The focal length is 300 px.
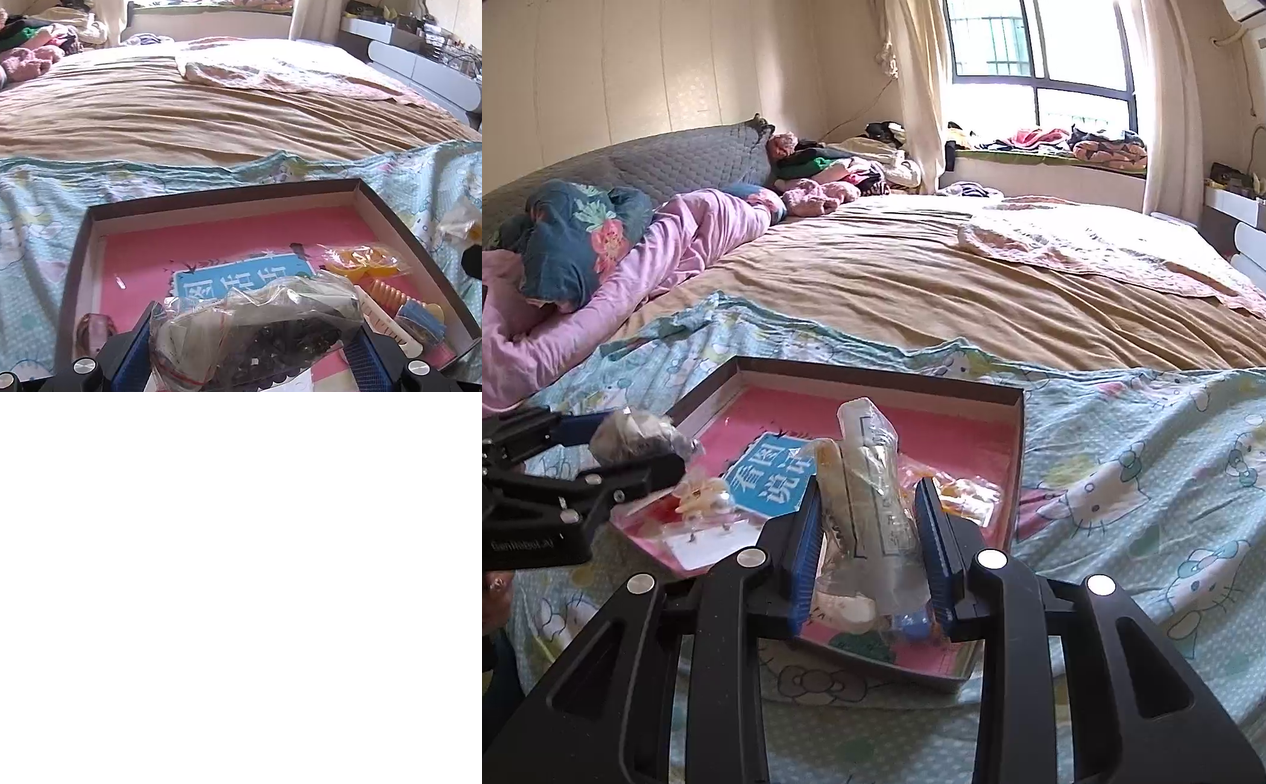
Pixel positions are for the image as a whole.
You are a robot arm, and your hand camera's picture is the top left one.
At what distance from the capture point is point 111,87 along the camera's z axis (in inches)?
29.69

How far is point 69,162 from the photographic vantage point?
41.2 centimetres

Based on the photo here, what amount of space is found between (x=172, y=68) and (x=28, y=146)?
0.567 m

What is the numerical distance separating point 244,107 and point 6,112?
707 mm

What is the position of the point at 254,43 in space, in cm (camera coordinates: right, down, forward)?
(5.9, -78.7, 139.2)

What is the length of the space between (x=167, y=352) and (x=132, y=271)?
18.1 centimetres

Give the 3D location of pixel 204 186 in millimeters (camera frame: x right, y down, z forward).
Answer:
(-44, -12, 367)

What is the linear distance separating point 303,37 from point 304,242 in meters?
2.672

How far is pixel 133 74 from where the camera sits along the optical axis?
85.9 centimetres

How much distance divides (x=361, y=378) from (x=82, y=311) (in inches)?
8.06

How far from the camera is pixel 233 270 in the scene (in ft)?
0.837

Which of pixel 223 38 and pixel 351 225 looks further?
pixel 223 38

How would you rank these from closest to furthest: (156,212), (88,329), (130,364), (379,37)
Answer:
1. (130,364)
2. (88,329)
3. (156,212)
4. (379,37)

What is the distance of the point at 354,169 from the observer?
1.325 ft

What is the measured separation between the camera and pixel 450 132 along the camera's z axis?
625 mm

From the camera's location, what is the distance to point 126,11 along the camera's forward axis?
214.4cm

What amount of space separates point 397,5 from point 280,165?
9.605ft

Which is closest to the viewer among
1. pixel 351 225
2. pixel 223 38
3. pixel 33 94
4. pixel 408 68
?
pixel 351 225

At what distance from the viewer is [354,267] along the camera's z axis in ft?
0.788

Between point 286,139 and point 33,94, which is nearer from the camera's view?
point 286,139

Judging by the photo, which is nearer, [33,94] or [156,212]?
[156,212]

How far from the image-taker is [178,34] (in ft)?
7.785

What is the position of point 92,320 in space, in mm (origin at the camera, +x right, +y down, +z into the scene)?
(-101, 81, 172)
